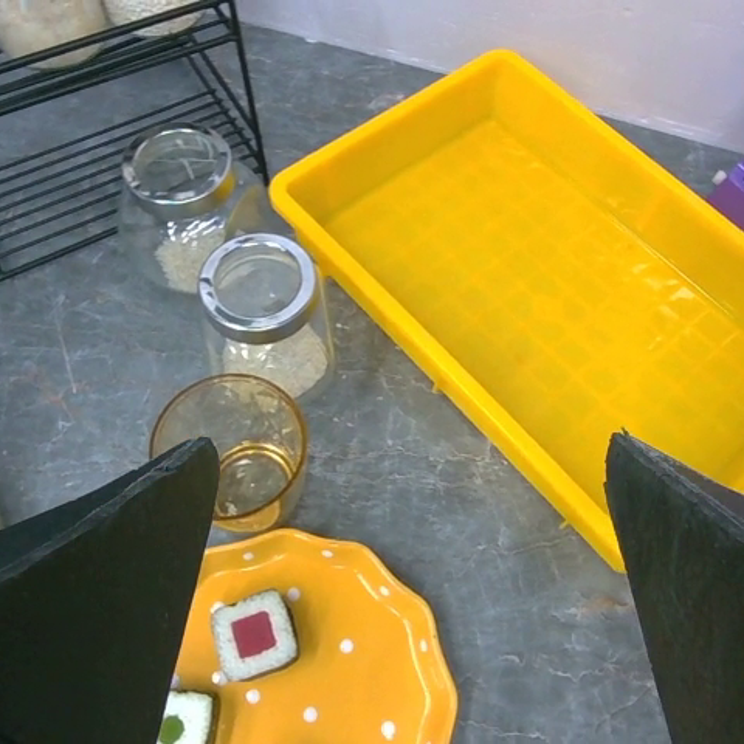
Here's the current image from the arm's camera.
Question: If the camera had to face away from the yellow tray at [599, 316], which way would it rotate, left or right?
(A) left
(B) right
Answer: A

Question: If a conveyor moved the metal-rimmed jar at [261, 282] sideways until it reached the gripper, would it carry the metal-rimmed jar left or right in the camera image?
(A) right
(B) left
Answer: A

